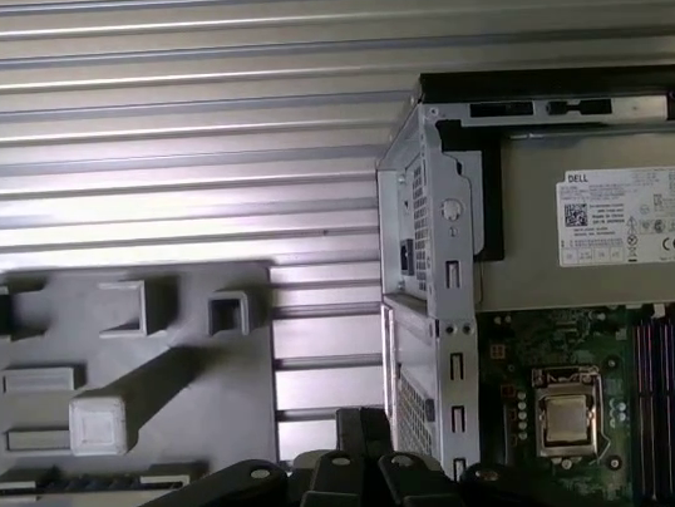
The surface at (507, 380) lies at a distance from the surface at (321, 57) of about 277mm.
Taking depth into account, the surface at (100, 421) and the surface at (504, 316) are 274mm apart.
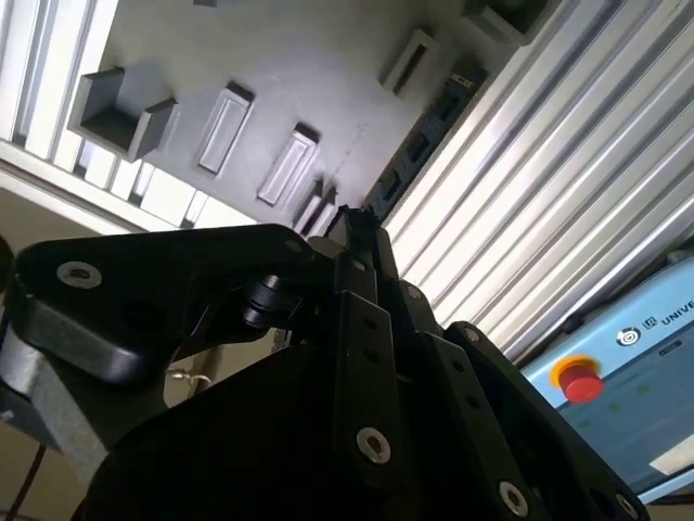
The surface at (16, 395) lies at a distance from the surface at (485, 138) of about 277mm.
Taking depth into account, the surface at (358, 415) and the surface at (501, 117) are 259mm apart.
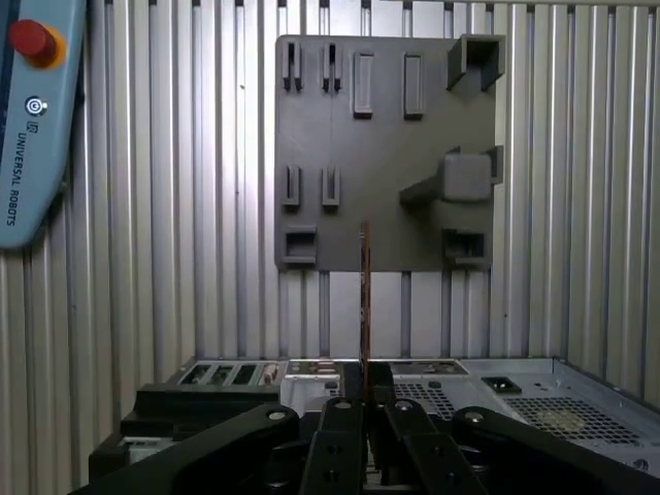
The surface at (91, 101) lies at a distance from the surface at (616, 260) of about 527mm.
Taking depth into account, the surface at (53, 129) and the surface at (420, 476) are 394mm apart.
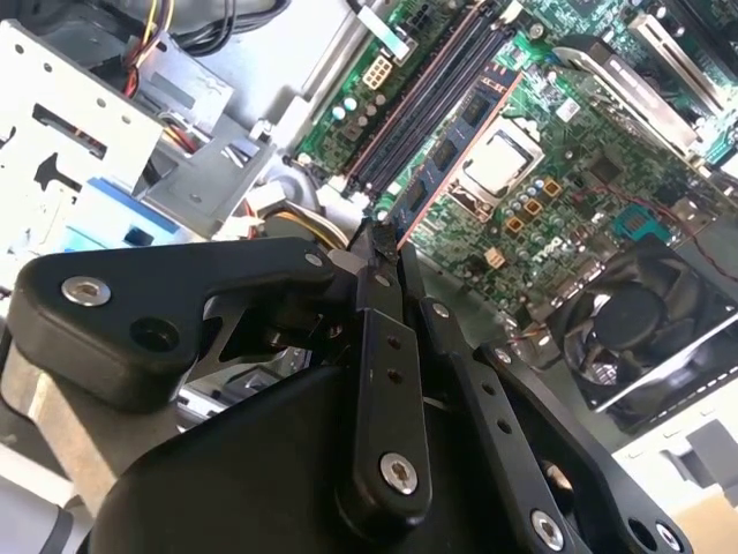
The surface at (165, 397) lies at a distance from the surface at (108, 289) of about 20mm.
Taking depth into account, the surface at (245, 104) and the surface at (432, 533) are 323mm apart.
